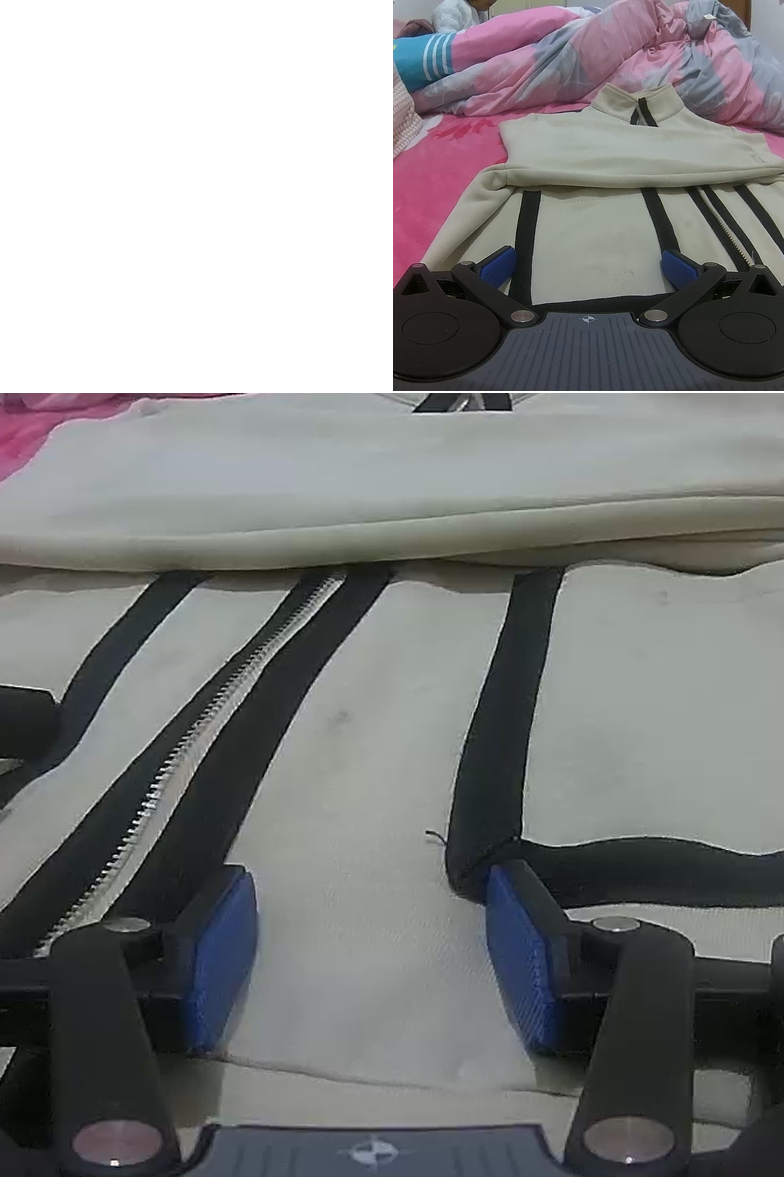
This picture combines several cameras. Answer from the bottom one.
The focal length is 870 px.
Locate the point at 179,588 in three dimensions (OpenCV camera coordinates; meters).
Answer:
(-0.068, -0.062, 0.269)

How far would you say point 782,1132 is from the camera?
5.8 cm

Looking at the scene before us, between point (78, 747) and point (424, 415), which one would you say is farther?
point (424, 415)

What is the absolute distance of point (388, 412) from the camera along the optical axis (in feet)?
1.265

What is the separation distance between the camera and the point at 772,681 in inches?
7.47

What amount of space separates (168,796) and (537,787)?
7.5 centimetres

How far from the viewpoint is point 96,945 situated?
0.296ft

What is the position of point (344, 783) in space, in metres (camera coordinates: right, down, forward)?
(-0.010, 0.000, 0.180)

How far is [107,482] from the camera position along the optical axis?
341 mm

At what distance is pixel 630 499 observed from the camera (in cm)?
23.1

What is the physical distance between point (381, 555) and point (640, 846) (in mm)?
136

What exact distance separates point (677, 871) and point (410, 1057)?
0.063 meters

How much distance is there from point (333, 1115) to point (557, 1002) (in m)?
0.036

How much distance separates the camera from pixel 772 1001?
8.5 centimetres

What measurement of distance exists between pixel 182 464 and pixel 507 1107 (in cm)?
32.2

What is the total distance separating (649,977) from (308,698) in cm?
13.4

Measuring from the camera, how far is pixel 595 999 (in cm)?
9.3

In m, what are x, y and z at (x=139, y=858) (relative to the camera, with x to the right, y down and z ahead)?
(-0.047, 0.014, 0.160)

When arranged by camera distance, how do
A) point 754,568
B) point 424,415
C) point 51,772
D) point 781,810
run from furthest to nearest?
1. point 424,415
2. point 754,568
3. point 51,772
4. point 781,810

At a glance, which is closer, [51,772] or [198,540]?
[51,772]

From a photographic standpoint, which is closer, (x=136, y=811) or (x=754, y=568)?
(x=136, y=811)

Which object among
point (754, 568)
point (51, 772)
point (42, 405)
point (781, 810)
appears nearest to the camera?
point (781, 810)

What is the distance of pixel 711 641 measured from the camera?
206mm
